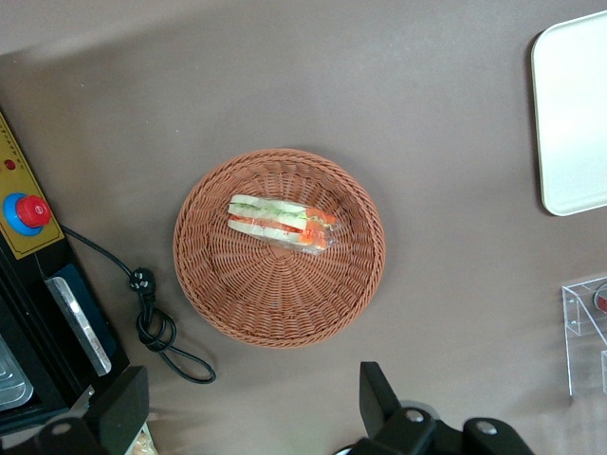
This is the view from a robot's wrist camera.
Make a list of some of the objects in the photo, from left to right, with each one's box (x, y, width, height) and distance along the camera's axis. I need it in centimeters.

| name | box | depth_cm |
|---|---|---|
| black machine | [0, 115, 129, 320] | 46.0 |
| round wicker basket | [174, 149, 211, 199] | 56.7 |
| wrapped sandwich | [228, 194, 110, 60] | 43.7 |
| white tray | [532, 11, 75, 205] | 49.8 |
| clear acrylic stand | [562, 277, 45, 120] | 61.4 |

